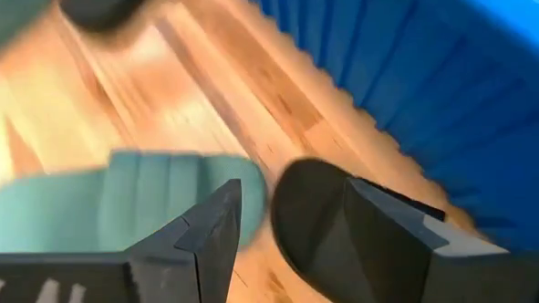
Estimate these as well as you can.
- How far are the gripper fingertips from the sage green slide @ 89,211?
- ~24.6 cm
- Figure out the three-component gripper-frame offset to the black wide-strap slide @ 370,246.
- right 2.0 cm, then down 0.2 cm, then back 2.8 cm
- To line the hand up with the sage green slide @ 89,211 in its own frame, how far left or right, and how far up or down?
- left 17.5 cm, then down 10.4 cm
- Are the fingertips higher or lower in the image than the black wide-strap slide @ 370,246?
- higher
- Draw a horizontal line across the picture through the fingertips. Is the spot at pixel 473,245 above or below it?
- below
